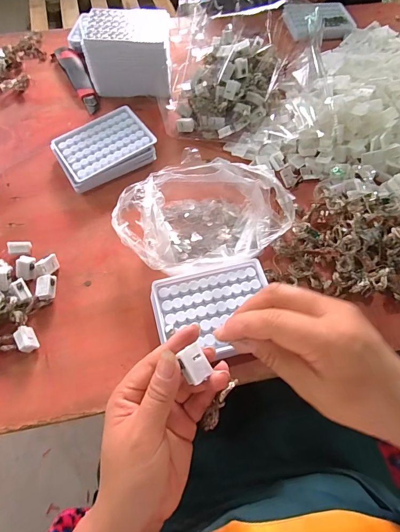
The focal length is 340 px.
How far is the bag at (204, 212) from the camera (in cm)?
44.5
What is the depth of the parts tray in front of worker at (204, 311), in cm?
39.1
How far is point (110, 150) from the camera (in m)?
0.497
